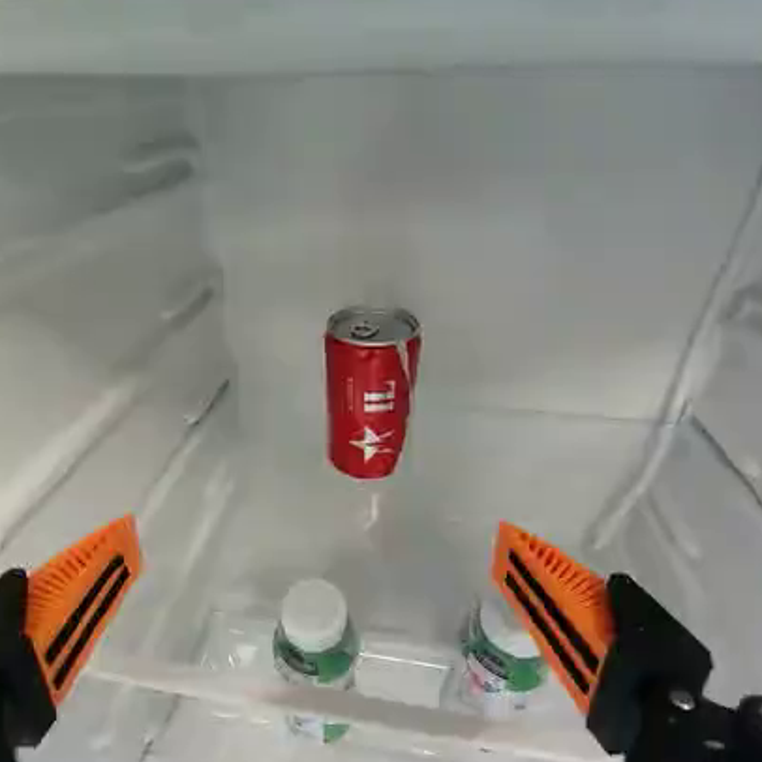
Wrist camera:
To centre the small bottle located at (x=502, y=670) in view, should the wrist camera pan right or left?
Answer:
right
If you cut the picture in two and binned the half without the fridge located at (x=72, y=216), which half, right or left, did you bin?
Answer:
right
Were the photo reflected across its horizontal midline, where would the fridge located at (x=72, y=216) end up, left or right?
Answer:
left
